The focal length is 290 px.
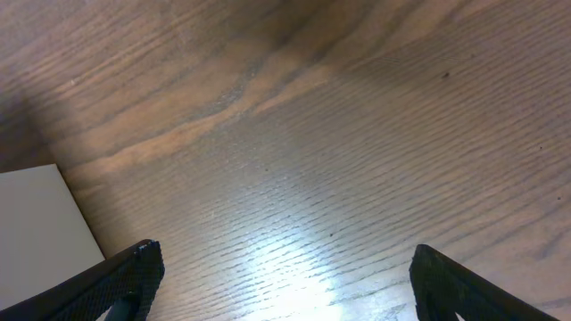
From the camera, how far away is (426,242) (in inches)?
8.41

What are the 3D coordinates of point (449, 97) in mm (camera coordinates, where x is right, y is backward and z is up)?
(115, -198, 43)

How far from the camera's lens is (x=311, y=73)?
0.679ft

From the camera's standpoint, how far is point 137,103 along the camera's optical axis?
225 mm

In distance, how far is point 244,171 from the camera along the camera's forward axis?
0.223 meters

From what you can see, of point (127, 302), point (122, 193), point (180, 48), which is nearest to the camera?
point (127, 302)

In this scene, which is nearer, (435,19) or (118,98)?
(435,19)

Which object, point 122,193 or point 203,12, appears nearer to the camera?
point 203,12

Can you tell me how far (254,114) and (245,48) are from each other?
0.048 m

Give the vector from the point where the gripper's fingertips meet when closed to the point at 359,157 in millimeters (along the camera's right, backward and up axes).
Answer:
(56, -116, 36)

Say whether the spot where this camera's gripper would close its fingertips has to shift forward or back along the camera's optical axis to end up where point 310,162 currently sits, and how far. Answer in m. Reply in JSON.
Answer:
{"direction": "forward", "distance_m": 0.121}

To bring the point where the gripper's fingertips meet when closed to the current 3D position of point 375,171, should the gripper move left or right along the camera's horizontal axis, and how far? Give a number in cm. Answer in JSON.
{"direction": "right", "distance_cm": 6.7}

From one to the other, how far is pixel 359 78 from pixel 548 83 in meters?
0.122

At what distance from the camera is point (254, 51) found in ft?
0.687

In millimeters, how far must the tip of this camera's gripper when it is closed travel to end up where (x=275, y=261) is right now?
143

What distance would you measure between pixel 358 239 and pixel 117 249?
7.91 inches

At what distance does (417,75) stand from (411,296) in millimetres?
165

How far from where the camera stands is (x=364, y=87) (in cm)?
20.4

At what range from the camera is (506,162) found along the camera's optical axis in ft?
0.654

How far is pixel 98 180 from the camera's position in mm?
239

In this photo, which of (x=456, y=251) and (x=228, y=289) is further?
(x=228, y=289)

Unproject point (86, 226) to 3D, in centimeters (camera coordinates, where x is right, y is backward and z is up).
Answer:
(-16.6, -24.4, -5.7)

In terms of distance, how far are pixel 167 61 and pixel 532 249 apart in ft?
0.984

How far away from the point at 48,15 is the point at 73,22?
0.070 ft

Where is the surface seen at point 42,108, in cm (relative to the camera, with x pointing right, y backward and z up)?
(-19.8, -23.5, 4.2)

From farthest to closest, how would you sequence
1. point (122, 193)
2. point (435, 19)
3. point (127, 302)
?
point (122, 193) > point (435, 19) > point (127, 302)

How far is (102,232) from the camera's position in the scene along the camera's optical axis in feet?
0.803
